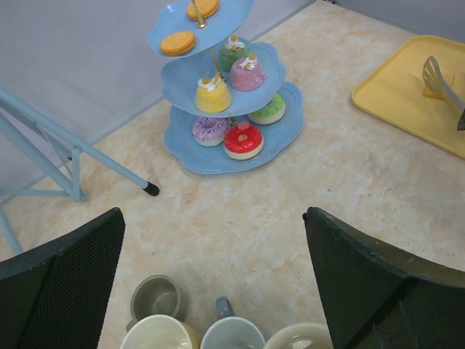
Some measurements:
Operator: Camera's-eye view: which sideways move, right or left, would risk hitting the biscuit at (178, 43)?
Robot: left
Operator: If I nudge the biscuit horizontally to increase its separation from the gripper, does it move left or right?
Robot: left
